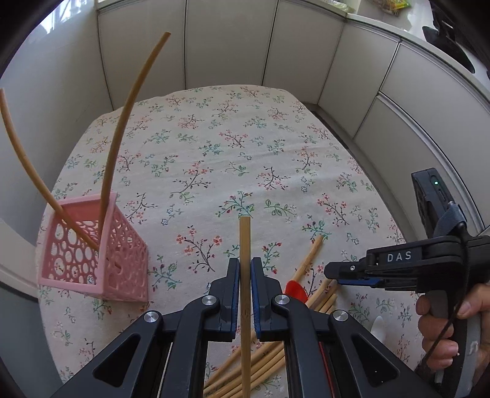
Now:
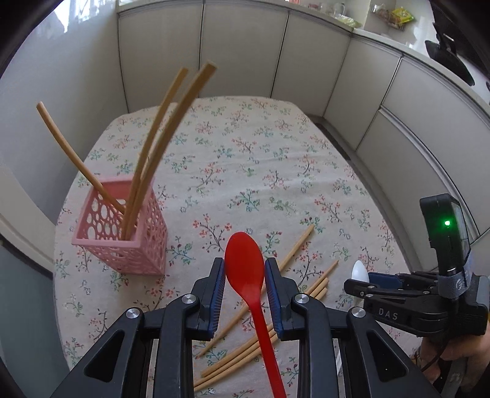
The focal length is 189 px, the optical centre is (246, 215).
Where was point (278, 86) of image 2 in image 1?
[270, 73]
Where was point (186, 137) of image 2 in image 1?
[169, 134]
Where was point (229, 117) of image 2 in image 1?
[216, 108]
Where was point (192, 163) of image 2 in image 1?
[174, 164]
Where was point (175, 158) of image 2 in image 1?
[155, 159]
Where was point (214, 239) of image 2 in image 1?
[201, 256]
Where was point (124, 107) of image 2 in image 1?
[108, 106]
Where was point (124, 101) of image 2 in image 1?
[108, 100]
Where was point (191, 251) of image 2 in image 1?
[176, 272]
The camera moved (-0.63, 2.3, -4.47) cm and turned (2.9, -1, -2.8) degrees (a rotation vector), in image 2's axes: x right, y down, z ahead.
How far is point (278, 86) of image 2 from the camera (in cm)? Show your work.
Same point in image 1: (270, 73)
Lens distortion: too large to triangulate
Depth by eye ~ 86.4 cm
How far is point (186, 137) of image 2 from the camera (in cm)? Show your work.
Same point in image 1: (169, 134)
Lens distortion: too large to triangulate
Depth by eye ~ 37.3 cm
